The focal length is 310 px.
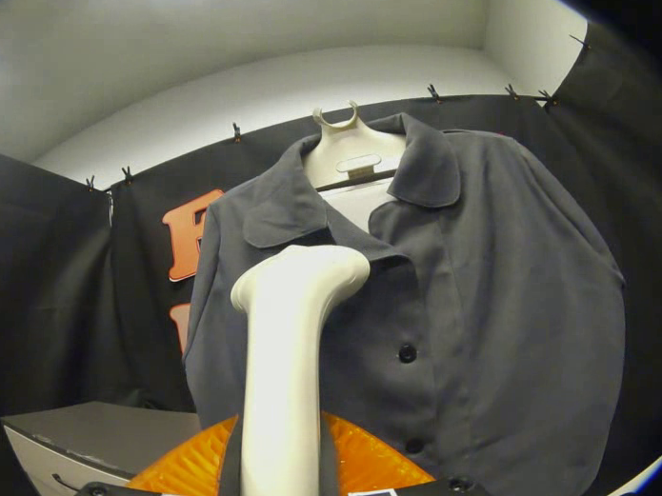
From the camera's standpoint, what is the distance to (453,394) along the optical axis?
8.42 inches

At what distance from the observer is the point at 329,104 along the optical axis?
5.908 feet

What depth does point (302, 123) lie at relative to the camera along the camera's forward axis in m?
1.129

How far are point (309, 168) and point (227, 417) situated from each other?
0.317 m

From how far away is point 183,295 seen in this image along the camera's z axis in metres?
0.983

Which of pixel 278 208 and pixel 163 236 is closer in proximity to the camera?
pixel 278 208

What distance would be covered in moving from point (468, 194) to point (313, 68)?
2.226 metres

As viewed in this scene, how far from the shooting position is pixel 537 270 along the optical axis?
240 mm

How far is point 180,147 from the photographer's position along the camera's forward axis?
1778 mm

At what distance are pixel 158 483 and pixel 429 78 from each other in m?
2.467

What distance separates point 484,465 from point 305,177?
36.2 centimetres

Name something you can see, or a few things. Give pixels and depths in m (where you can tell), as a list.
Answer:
- dark grey button-up shirt (501,312): 0.236 m
- collar (286,209): 0.309 m
- pale mannequin-style hanger (351,156)
- grey box-like cabinet (90,442): 0.294 m
- garment steamer (286,388): 0.110 m

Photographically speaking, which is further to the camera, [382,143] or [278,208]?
[382,143]

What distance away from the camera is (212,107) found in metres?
1.878

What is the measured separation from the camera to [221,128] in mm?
1797

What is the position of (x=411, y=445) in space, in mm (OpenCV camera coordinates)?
(75, 181, 203)

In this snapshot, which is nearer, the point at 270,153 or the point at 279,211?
the point at 279,211

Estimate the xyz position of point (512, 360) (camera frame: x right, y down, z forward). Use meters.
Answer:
(0.159, 0.099, 0.215)
